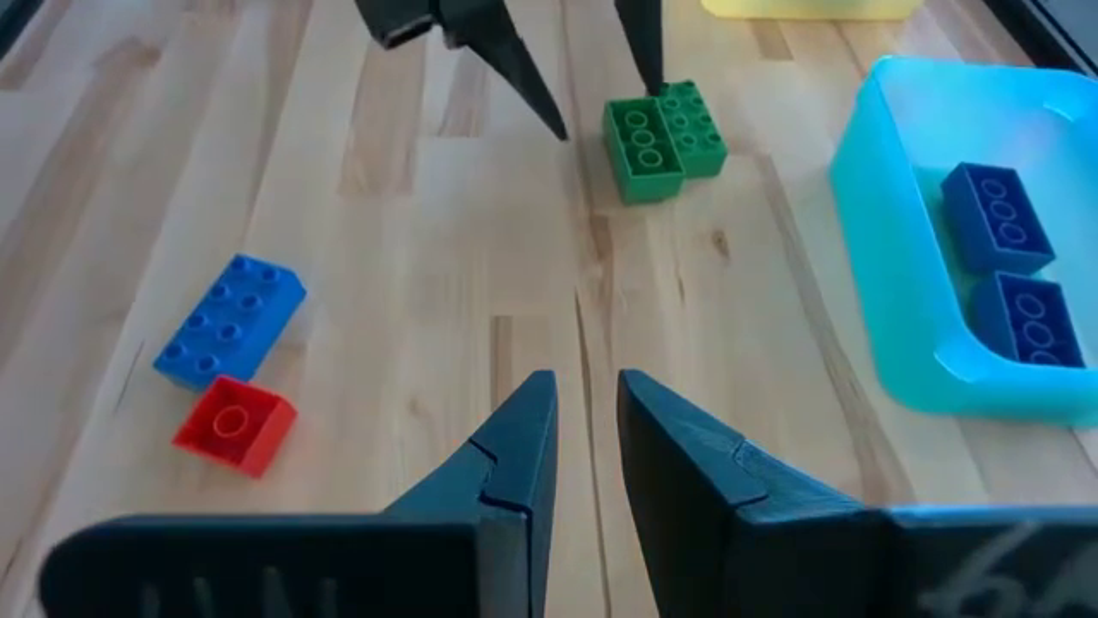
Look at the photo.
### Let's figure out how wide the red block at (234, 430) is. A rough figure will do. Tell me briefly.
That'd be about 4 cm.

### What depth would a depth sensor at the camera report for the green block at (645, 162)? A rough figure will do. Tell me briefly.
Its depth is about 32 cm.

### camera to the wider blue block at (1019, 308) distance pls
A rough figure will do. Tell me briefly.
27 cm or so.

